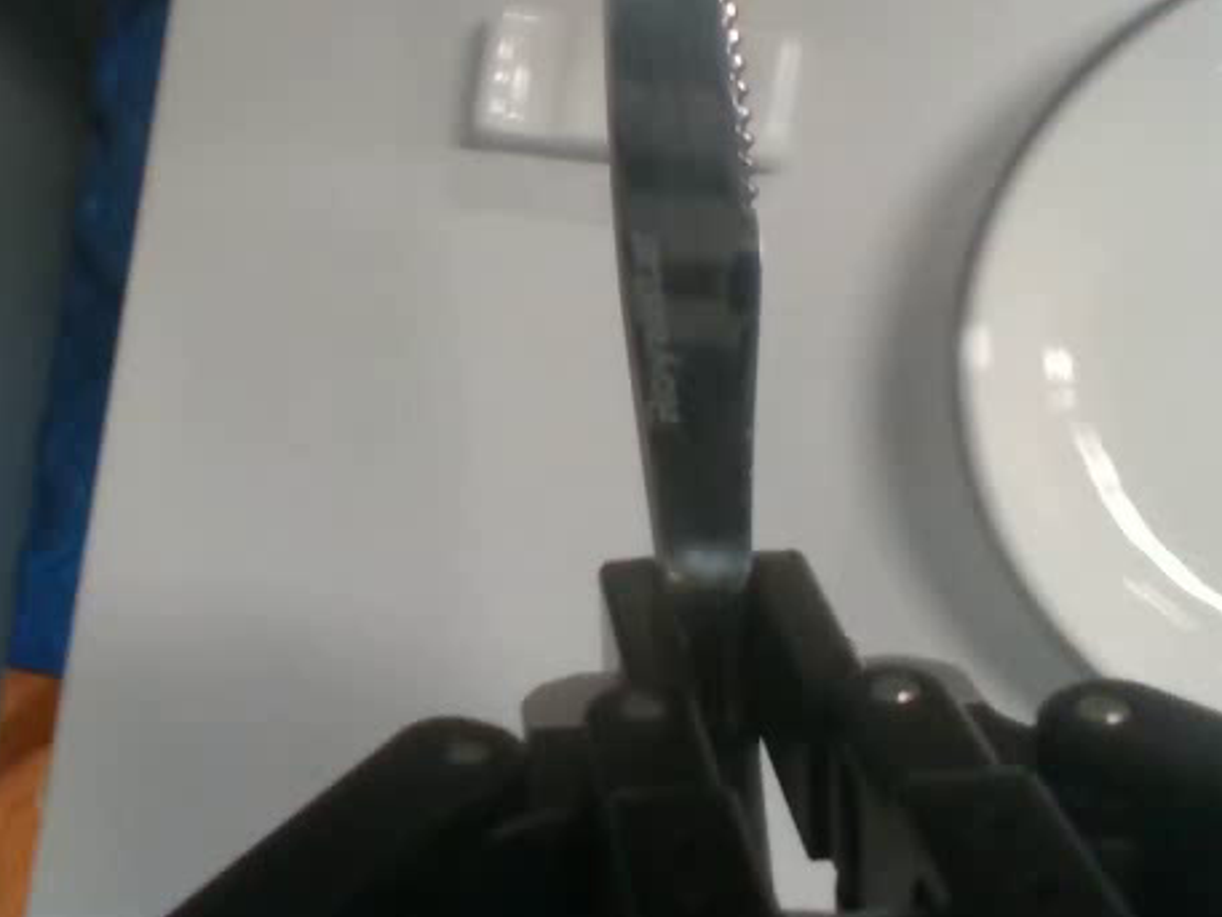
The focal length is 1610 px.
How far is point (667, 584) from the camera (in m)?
0.172
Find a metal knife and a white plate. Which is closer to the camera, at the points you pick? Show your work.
Metal knife: pixel (675, 70), depth ~ 15.2 cm
White plate: pixel (1116, 351), depth ~ 35.0 cm
Compare the depths: 15.2 < 35.0
Closer: metal knife
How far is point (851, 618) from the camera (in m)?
0.376
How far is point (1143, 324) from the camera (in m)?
0.350
